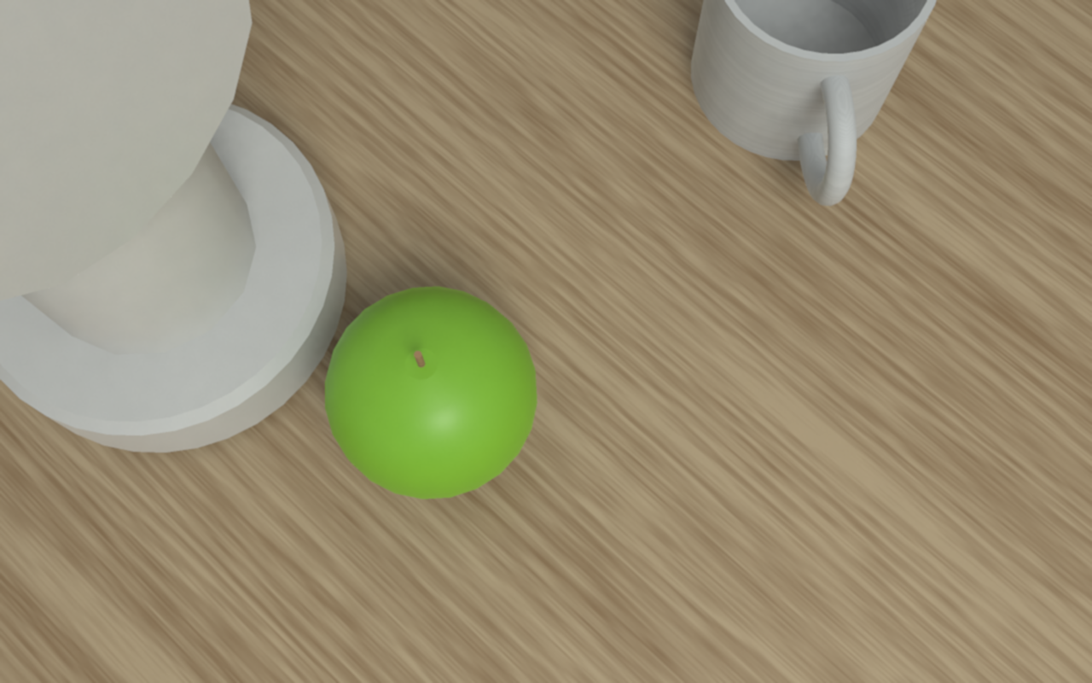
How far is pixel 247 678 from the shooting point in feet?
1.37

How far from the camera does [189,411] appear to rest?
16.25 inches

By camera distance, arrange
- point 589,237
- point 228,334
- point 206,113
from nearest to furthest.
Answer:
point 206,113 → point 228,334 → point 589,237

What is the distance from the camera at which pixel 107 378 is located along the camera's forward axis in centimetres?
41.7

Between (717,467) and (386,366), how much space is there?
0.14m

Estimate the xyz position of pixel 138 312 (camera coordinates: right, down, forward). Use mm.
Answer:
(-133, -10, 384)

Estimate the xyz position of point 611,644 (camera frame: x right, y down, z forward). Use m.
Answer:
(0.023, 0.108, 0.421)

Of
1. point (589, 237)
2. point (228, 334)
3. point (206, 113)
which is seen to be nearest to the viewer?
point (206, 113)

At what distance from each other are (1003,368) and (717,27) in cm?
17.0

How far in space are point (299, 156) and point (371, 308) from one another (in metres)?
0.08

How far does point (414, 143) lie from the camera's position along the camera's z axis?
1.586ft

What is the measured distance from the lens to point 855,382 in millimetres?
450

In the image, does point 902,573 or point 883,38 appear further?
point 883,38

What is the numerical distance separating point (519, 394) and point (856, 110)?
6.83 inches

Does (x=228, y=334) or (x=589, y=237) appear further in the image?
(x=589, y=237)

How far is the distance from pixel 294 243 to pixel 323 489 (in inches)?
3.62

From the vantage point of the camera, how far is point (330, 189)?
18.79 inches

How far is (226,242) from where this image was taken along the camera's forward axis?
400 millimetres

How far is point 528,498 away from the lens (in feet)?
1.44

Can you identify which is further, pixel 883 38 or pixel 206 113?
pixel 883 38

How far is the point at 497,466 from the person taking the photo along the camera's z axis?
1.312ft

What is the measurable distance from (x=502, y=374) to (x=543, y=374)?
64mm

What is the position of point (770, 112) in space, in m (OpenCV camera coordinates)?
(0.086, -0.087, 0.448)
